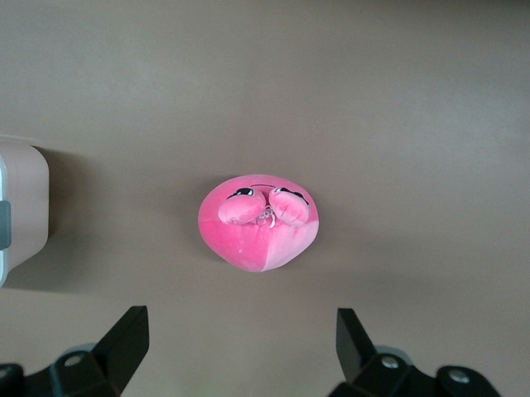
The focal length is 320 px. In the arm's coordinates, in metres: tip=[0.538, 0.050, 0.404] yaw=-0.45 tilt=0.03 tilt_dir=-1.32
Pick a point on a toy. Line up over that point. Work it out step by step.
Toy: pixel (258, 224)
Where the gripper would land: (252, 219)
Gap right in the picture ≈ 0.008 m
Gap up in the picture ≈ -0.006 m
Picture right, in the arm's axes = (cos(yaw), sin(yaw)) = (cos(-0.45), sin(-0.45)) = (0.900, -0.435)
Picture up, in the arm's axes = (-sin(yaw), cos(yaw)) = (0.435, 0.900)
Move = gap right × picture right + gap up × picture up = 0.008 × (0.900, -0.435) + (-0.006) × (0.435, 0.900) = (0.005, -0.009) m
Target = tip + move = (0.538, 0.050) + (0.005, -0.009) = (0.543, 0.041) m
Distance to move = √(0.005² + (-0.009)²) = 0.010 m
Lined up before the move (within 0.02 m)? 0.010 < 0.02, so yes
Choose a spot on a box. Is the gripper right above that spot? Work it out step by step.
Box: pixel (21, 208)
Where the gripper would land: (252, 219)
Gap right in the picture ≈ -0.329 m
Gap up in the picture ≈ 0.011 m
Picture right, in the arm's axes = (cos(yaw), sin(yaw)) = (cos(-0.45), sin(-0.45)) = (0.900, -0.435)
Picture up, in the arm's axes = (-sin(yaw), cos(yaw)) = (0.435, 0.900)
Move = gap right × picture right + gap up × picture up = -0.329 × (0.900, -0.435) + 0.011 × (0.435, 0.900) = (-0.291, 0.153) m
Target = tip + move = (0.538, 0.050) + (-0.291, 0.153) = (0.247, 0.203) m
Distance to move = √((-0.291)² + 0.153²) = 0.329 m
Lined up (within 0.02 m)? 0.329 ≥ 0.02, so no
